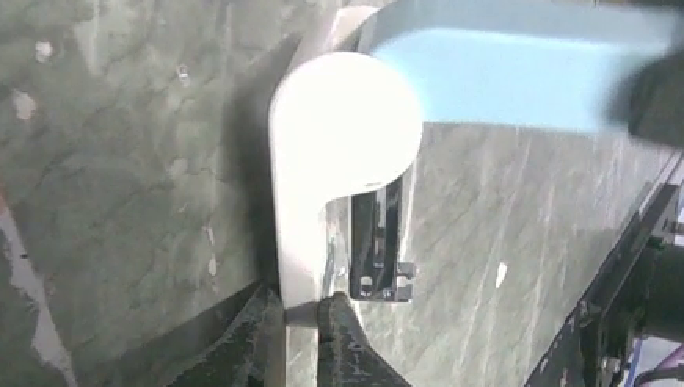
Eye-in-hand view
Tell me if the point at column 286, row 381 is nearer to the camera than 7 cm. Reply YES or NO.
NO.

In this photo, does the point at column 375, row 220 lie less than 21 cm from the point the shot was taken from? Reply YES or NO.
YES.

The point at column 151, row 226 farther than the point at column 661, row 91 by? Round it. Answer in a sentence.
Relative to the point at column 661, row 91, the point at column 151, row 226 is further back by 2 cm.

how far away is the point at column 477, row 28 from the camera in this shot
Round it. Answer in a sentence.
The distance between the camera and the point at column 477, row 28 comes out to 10 cm.

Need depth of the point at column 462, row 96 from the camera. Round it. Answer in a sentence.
In this image, the depth of the point at column 462, row 96 is roughly 11 cm.

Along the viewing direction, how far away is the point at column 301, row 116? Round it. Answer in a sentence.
The point at column 301, row 116 is at a depth of 11 cm.

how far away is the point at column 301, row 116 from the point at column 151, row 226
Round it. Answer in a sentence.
The Euclidean distance from the point at column 151, row 226 to the point at column 301, row 116 measures 4 cm.

